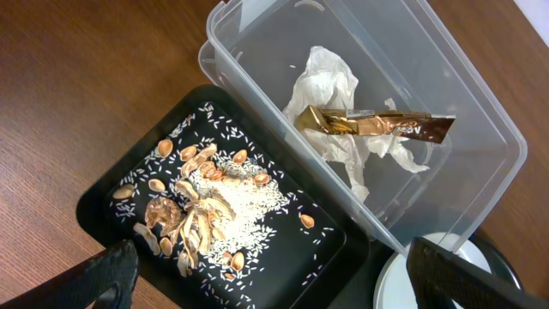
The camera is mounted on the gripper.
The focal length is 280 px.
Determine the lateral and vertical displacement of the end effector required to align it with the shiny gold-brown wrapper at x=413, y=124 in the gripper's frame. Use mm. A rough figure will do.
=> 148mm to the right and 30mm down
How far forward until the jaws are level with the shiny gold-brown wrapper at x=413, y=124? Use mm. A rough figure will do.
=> Roughly 211mm
